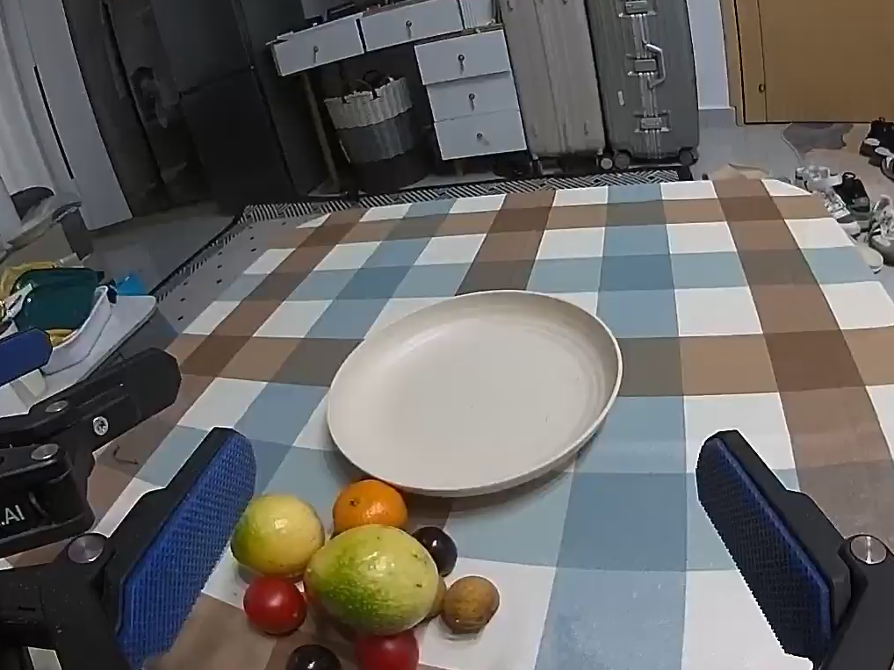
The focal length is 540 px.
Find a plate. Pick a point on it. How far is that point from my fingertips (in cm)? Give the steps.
Where the fingertips would meet: pixel (481, 435), depth ~ 12.9 cm
Plate: pixel (477, 392), depth ~ 36.7 cm
Ahead = object depth - fingertip depth = 36.7 - 12.9 = 23.8 cm
Right of the fingertips ~ -0.1 cm
Down from the fingertips ~ 3.6 cm
Total distance = sqrt(ahead**2 + right**2 + down**2) = sqrt(23.8**2 + (-0.1)**2 + 3.6**2) = 24.1 cm
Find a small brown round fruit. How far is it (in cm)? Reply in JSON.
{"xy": [467, 607], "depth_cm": 21.1}
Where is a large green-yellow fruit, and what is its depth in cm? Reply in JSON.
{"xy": [374, 575], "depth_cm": 18.7}
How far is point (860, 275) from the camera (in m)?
0.39
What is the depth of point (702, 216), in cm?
53.5
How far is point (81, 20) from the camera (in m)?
2.16
